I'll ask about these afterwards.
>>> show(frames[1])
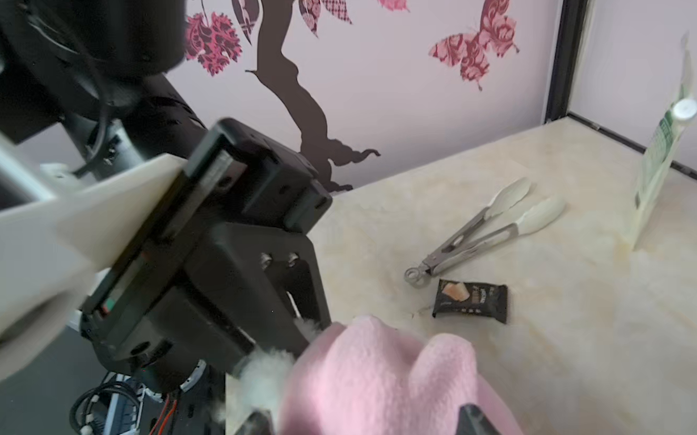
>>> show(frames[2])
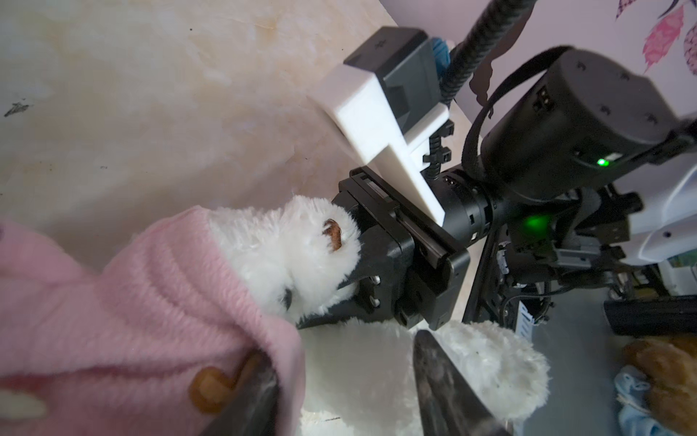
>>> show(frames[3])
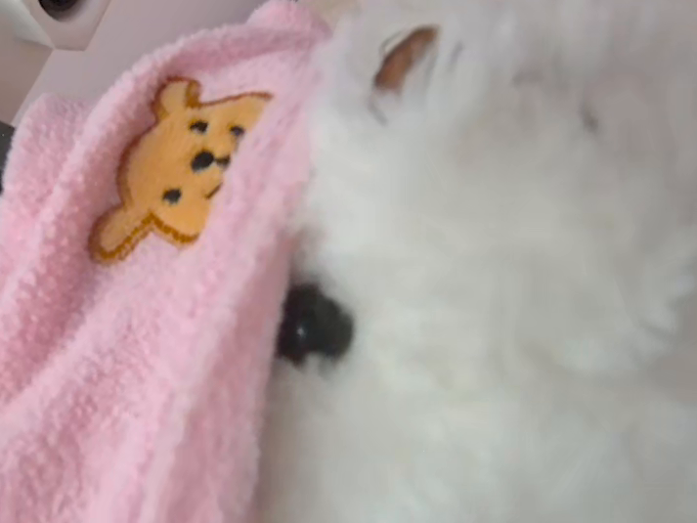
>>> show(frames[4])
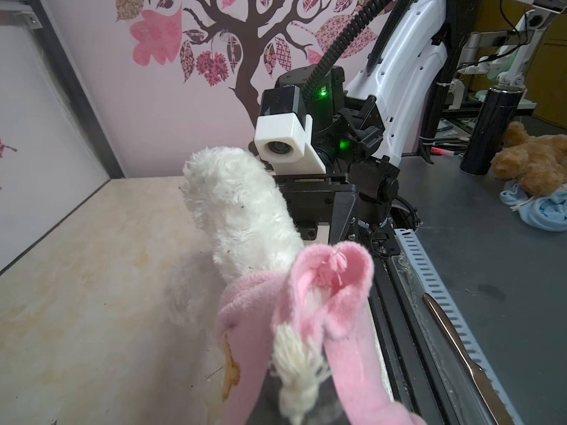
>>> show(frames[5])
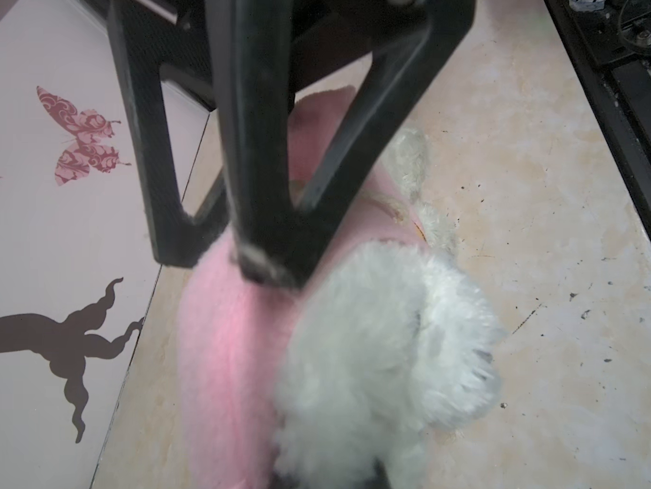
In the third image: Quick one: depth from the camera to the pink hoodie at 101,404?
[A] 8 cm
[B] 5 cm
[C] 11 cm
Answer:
[A]
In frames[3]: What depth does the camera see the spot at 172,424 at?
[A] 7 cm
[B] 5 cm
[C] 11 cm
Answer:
[A]
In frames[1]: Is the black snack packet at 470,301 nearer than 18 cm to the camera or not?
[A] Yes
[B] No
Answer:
[B]
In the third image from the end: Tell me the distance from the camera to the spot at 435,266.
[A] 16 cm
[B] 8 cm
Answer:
[B]
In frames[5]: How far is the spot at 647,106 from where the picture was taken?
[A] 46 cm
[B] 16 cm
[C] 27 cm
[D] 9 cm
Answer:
[C]
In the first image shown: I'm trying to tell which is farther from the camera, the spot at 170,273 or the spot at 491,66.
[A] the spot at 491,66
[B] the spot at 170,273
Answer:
[A]
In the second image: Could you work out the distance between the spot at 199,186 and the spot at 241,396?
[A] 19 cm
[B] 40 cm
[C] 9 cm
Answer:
[A]
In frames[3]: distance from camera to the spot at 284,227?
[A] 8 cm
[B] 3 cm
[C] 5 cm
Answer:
[A]
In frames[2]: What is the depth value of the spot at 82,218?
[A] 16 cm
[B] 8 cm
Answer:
[A]
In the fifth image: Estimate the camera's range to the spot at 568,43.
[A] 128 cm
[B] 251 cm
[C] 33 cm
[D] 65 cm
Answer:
[C]
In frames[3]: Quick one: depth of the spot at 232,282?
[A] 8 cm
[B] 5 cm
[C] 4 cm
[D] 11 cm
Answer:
[A]
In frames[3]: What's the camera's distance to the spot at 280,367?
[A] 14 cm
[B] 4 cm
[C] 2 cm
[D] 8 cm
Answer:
[D]
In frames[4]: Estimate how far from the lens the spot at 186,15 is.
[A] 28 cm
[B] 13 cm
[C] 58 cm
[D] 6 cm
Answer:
[C]
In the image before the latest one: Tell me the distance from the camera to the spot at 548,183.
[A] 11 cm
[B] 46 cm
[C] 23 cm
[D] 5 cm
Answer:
[B]
